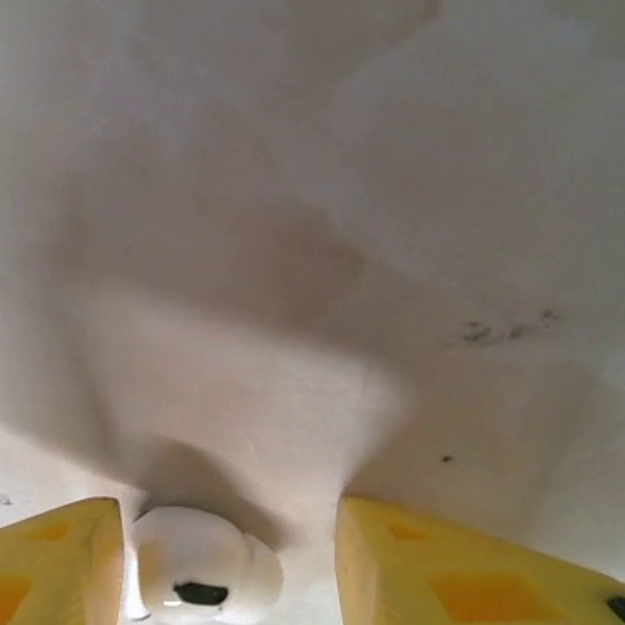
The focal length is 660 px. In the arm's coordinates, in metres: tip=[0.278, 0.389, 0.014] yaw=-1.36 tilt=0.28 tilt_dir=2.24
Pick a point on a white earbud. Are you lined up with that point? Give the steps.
White earbud: pixel (199, 567)
Where the gripper would land: (230, 529)
Offset right in the image ≈ -0.003 m
Offset up in the image ≈ -0.004 m
Image right, in the arm's axes = (cos(yaw), sin(yaw)) = (cos(-1.36), sin(-1.36)) = (0.209, -0.978)
Image up, in the arm's axes = (-sin(yaw), cos(yaw)) = (0.978, 0.209)
Move = offset right × image right + offset up × image up = -0.003 × (0.209, -0.978) + (-0.004) × (0.978, 0.209) = (-0.005, 0.002) m
New position = tip + move = (0.278, 0.389) + (-0.005, 0.002) = (0.273, 0.391) m
Distance to move = √((-0.005)² + 0.002²) = 0.005 m
Lined up (within 0.02 m)? 0.005 < 0.02, so yes
